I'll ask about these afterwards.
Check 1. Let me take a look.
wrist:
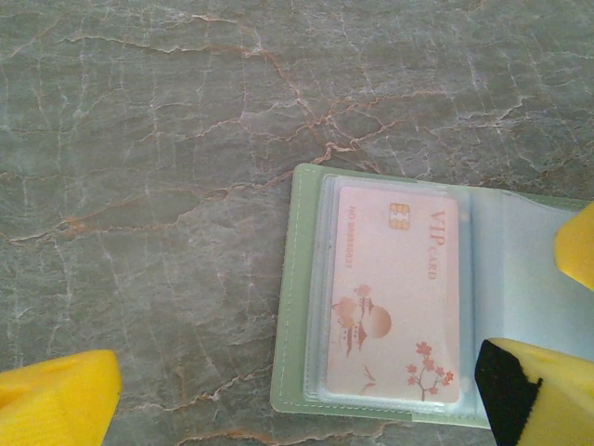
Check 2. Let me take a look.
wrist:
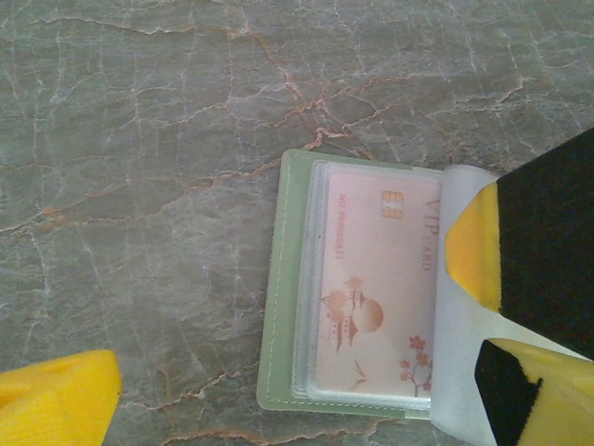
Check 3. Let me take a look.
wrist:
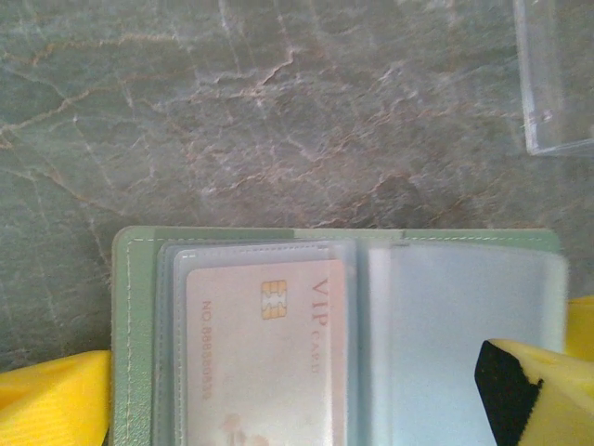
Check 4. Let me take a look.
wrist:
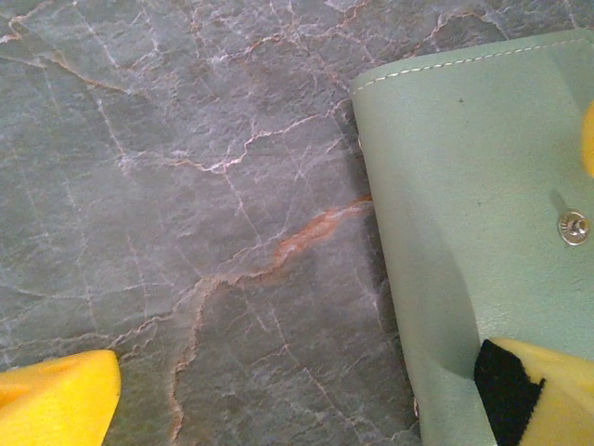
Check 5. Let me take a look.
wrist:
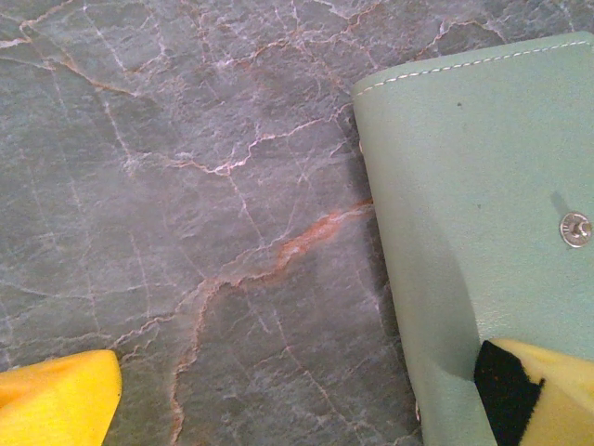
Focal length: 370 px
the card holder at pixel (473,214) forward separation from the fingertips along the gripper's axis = 1.5 cm
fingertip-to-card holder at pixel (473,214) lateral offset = 4.4 cm right
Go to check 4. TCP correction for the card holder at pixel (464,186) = 4.2 cm right, then 4.1 cm up
